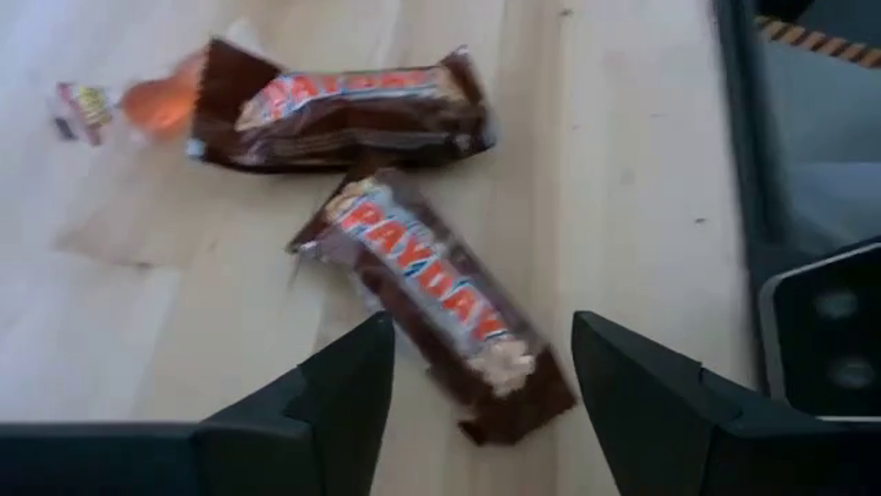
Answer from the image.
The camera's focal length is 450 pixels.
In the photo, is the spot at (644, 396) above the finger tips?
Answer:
no
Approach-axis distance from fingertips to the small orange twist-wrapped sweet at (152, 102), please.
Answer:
6.1 centimeters
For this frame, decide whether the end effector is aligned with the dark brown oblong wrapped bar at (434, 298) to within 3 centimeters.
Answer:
yes
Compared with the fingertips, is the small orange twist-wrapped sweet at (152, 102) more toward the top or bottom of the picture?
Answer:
top
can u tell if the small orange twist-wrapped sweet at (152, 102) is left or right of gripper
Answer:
left
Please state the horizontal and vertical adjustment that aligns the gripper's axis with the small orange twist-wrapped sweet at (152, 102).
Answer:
left: 11.0 centimeters, up: 5.2 centimeters
